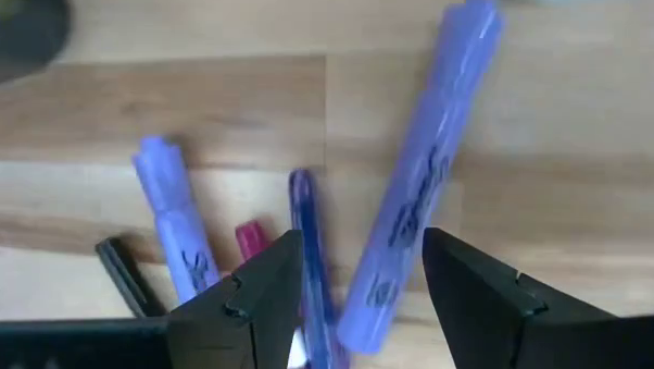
### How do the point at column 102, row 270 and the point at column 353, row 28 compare, which is closer to the camera?
the point at column 353, row 28

### How do the point at column 398, row 318 and the long purple marker near column 414, row 182 compare, which is closer to the camera?
the long purple marker near column 414, row 182

### How do the point at column 428, row 27 and the point at column 97, row 269 compare, which is closer to the camera?
the point at column 428, row 27

### How do the point at column 177, row 222 and the point at column 563, row 197 compare, which is closer to the camera?
the point at column 563, row 197

### Please give distance of the point at column 177, row 222 from the long purple marker near column 414, row 182. Use metres.
0.090m

### Give the 3D distance separating the point at column 97, row 269 and the point at column 398, row 318. Use metres.
0.141m

